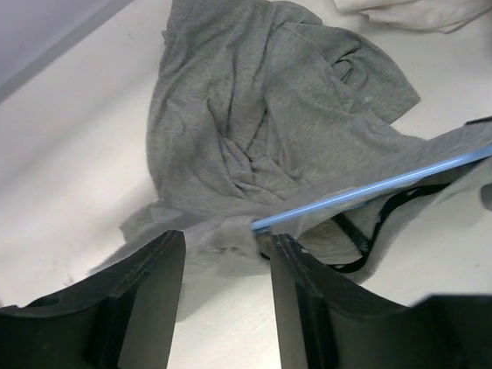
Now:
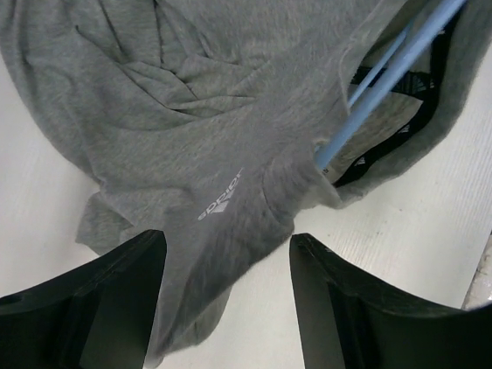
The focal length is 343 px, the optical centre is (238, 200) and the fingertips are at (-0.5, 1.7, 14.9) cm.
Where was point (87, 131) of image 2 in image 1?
[172, 164]
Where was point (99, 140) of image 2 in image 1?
[175, 173]
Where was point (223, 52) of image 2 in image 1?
[289, 166]
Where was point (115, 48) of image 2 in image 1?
[223, 124]
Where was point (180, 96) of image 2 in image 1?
[244, 178]
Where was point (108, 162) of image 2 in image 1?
[173, 192]
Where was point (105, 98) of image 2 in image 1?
[197, 151]
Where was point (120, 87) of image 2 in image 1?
[210, 151]
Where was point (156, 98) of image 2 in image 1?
[229, 170]
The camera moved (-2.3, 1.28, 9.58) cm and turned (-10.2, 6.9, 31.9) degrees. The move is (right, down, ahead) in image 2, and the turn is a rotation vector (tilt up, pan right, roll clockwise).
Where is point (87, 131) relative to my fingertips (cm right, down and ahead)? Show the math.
Match in image 1: (172, 164)
Lens distortion: small
Without the rotation = (172, 164) rotated by (10.2, -6.9, -31.9) degrees = (101, 156)
Parallax in y = 156 - 131 = 25 px
Pixels from centre = 156 - 200 = -44 px
Depth = (focal length * move down - pixels from centre * move ahead) / parallax = (343 * 1.28 - (-44) * 9.58) / 25 = (439.04 - (-421.52)) / 25 = 860.56 / 25 = 34.4 cm
Right of the camera ≈ -15.3 cm
Down from the camera ≈ -7.0 cm
Offset = (right, down, depth) - fingertips = (-15.3, -7.0, 34.4) - (-0.5, 1.7, 14.9) = (-14.8, -8.7, 19.5) cm
Between the fingers? no
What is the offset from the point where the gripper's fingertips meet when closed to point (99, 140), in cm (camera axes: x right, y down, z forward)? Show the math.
Match in image 1: (175, 173)
Lens distortion: small
Without the rotation = (175, 173) rotated by (10.2, -6.9, -31.9) degrees = (109, 163)
Parallax in y = 163 - 140 = 23 px
Pixels from centre = 163 - 200 = -37 px
Depth = (focal length * move down - pixels from centre * move ahead) / parallax = (343 * 1.28 - (-37) * 9.58) / 23 = (439.04 - (-354.46)) / 23 = 793.5 / 23 = 34.5 cm
Right of the camera = (x - centre x) * depth / focal length = (99 - 238) * 34.5 / 343 = -14.0 cm
Down from the camera = (y - centre y) * depth / focal length = (140 - 200) * 34.5 / 343 = -6.0 cm
Offset = (right, down, depth) - fingertips = (-14.0, -6.0, 34.5) - (-0.5, 1.7, 14.9) = (-13.5, -7.7, 19.6) cm
Between the fingers? no
